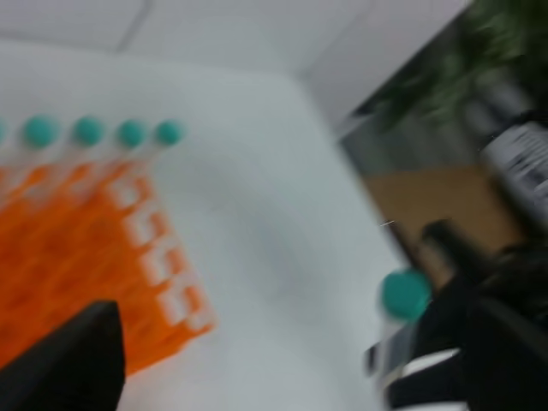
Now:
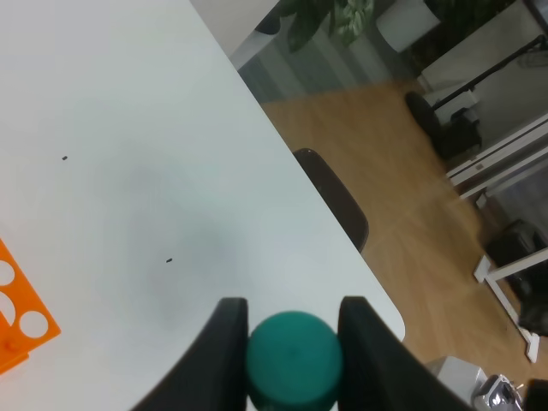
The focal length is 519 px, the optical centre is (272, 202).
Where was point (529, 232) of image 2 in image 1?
out of view
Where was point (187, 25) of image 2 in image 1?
[305, 108]
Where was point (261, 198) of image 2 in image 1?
[357, 249]
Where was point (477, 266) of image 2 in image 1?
out of view
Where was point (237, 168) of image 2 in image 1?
[339, 223]
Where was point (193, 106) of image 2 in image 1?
[307, 171]
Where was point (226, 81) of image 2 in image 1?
[333, 153]
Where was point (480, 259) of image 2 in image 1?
out of view
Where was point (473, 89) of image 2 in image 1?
out of view
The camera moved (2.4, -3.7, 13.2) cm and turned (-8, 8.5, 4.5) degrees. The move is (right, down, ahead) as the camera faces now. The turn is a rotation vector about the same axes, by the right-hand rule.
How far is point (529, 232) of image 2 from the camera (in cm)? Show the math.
In image 1: out of view, so can't triangulate
Estimated depth ≈ 367.7 cm
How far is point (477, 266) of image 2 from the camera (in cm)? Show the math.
In image 1: out of view, so can't triangulate
Estimated depth ≈ 302.6 cm
